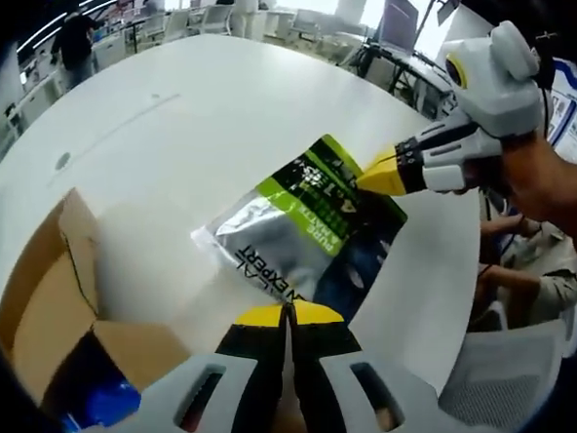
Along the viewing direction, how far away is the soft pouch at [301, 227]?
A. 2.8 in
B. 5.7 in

B.

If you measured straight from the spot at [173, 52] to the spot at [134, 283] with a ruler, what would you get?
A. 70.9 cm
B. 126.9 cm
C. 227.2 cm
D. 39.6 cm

A.

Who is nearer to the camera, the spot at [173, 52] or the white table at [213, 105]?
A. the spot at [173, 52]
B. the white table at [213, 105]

B.

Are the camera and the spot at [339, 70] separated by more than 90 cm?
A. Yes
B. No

B.

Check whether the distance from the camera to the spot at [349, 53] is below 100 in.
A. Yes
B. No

A.

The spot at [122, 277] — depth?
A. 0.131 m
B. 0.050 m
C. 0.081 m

A.

